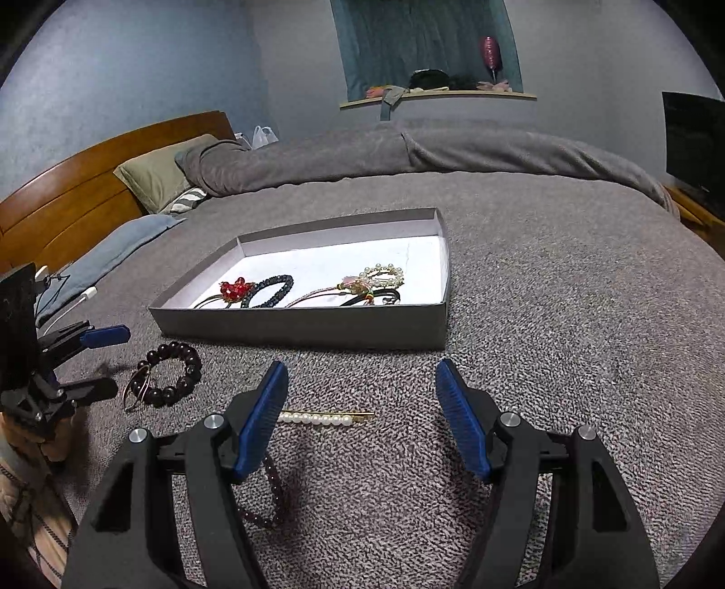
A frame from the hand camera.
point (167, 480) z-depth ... 2.2 inches
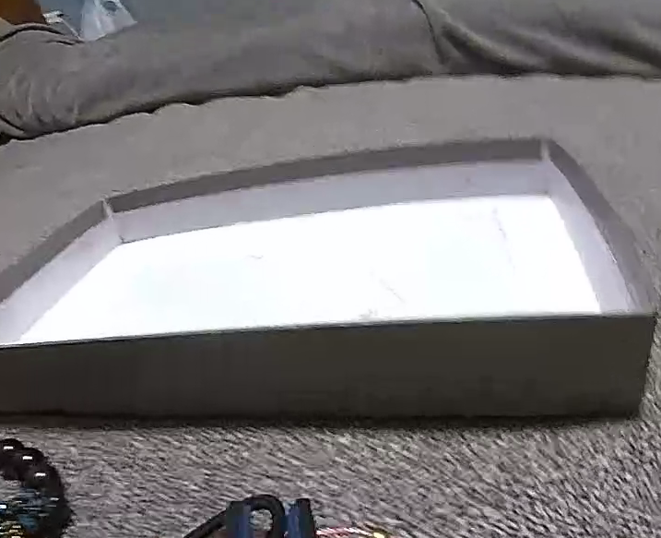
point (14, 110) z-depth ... 41.2 inches
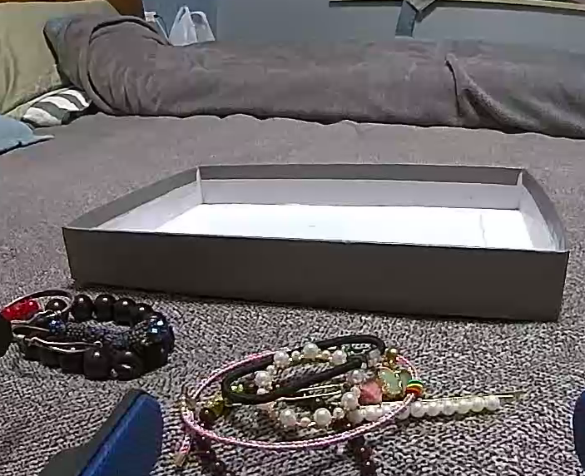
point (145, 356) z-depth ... 8.6 inches
